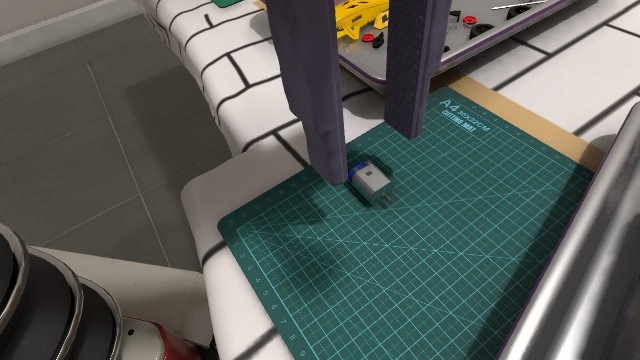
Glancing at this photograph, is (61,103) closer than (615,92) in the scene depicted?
No

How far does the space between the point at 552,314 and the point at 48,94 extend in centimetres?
162.8

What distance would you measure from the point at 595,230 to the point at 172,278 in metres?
0.594

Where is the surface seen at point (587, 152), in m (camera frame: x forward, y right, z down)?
(0.244, 0.185, -0.019)

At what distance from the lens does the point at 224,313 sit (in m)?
0.205

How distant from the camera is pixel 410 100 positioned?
0.193 meters

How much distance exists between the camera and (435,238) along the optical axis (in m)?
0.214

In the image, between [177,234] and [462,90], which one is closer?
[462,90]

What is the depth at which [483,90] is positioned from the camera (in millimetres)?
295

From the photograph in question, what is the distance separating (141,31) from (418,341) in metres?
1.735

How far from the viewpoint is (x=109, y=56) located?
4.658 ft

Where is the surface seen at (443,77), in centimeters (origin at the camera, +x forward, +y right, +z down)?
(31.2, 10.9, -9.1)

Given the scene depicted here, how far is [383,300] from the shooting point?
0.195 meters

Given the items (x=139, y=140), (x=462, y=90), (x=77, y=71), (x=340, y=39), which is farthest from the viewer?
(x=77, y=71)

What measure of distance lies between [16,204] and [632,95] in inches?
50.64

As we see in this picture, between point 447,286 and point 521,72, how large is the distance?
21.3cm

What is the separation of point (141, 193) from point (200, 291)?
1.528 ft

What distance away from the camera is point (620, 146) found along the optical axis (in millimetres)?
199

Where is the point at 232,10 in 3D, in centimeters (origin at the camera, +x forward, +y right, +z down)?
(44.3, -11.0, -21.3)

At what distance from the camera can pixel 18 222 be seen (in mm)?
926

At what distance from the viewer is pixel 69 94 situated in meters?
1.280

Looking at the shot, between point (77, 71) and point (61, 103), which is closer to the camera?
point (61, 103)

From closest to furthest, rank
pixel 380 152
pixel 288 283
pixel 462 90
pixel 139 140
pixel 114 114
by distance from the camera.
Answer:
pixel 288 283, pixel 380 152, pixel 462 90, pixel 139 140, pixel 114 114
